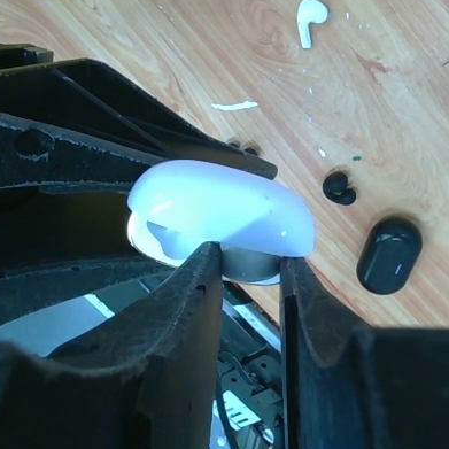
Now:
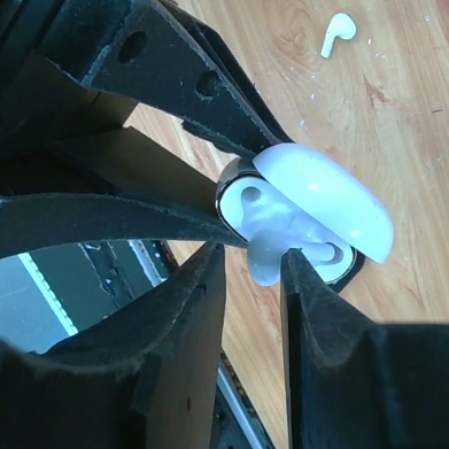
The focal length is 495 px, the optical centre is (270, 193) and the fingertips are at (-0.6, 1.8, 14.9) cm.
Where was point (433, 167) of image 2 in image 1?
out of view
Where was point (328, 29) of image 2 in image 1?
[298, 18]
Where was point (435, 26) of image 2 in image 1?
out of view
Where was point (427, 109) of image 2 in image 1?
[436, 64]
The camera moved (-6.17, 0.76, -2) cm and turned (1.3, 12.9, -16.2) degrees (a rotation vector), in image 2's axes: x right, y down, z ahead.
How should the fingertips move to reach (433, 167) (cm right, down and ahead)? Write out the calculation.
In image 1: out of view, so can't triangulate
Estimated depth: about 37.1 cm
Right of the camera = (x - centre x) * depth / focal length = (433 - 270) * 37.1 / 495 = 12.2 cm
Down from the camera = (y - centre y) * depth / focal length = (167 - 193) * 37.1 / 495 = -1.9 cm
Offset = (right, down, depth) - fingertips = (12.2, -1.9, 37.1) - (-0.6, 1.8, 14.9) = (12.8, -3.7, 22.2) cm
Is that point where the fingertips would close? no
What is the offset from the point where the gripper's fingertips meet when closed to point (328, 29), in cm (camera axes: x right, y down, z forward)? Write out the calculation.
In image 1: (298, 18)
Lens distortion: small
With the camera's turn undone = (298, 18) rotated by (-1.3, -12.9, 16.2) degrees = (234, 29)
Shift in x = 234 - 328 = -94 px
Pixels from centre = 234 - 270 = -36 px
Depth = (focal length * move right - pixels from centre * move ahead) / shift = (495 * (-6.17) - (-36) * (-2)) / (-94) = (-3054.15 - 72) / (-94) = -3126.15 / (-94) = 33.3 cm
Right of the camera = (x - centre x) * depth / focal length = (328 - 270) * 33.3 / 495 = 3.9 cm
Down from the camera = (y - centre y) * depth / focal length = (29 - 193) * 33.3 / 495 = -11.0 cm
Offset = (right, down, depth) - fingertips = (3.9, -11.0, 33.3) - (-0.6, 1.8, 14.9) = (4.5, -12.8, 18.4) cm
Is that point where the fingertips would close? no
